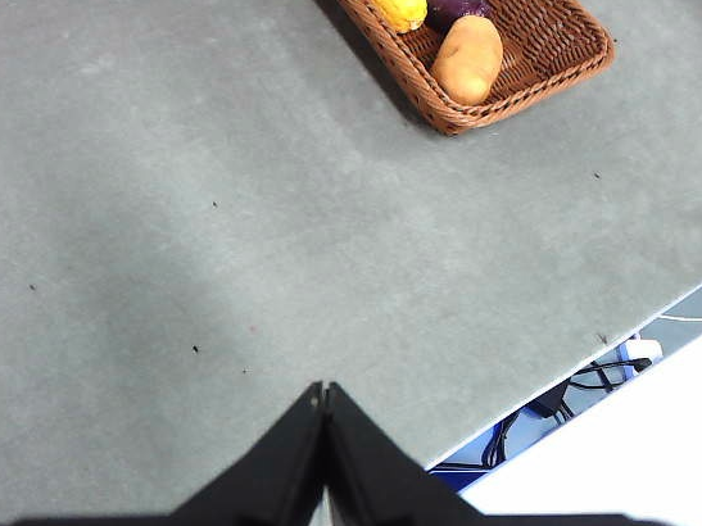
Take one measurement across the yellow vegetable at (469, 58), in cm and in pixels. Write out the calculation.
True span ≈ 5.5 cm
Edge pixels: (442, 46), (498, 72)
Apparent span = √((498 - 442)² + (72 - 46)²) = 62 px
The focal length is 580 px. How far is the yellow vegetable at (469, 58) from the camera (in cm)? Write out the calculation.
Depth = focal length · true span / apparent span = 580 · 5.5 / 62 = 51.5 cm
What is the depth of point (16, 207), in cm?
43.8
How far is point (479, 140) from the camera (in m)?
0.528
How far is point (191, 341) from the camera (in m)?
0.417
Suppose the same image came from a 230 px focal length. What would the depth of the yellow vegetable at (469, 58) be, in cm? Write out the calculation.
Depth = focal length · true span / apparent span = 230 · 5.5 / 62 = 20.4 cm
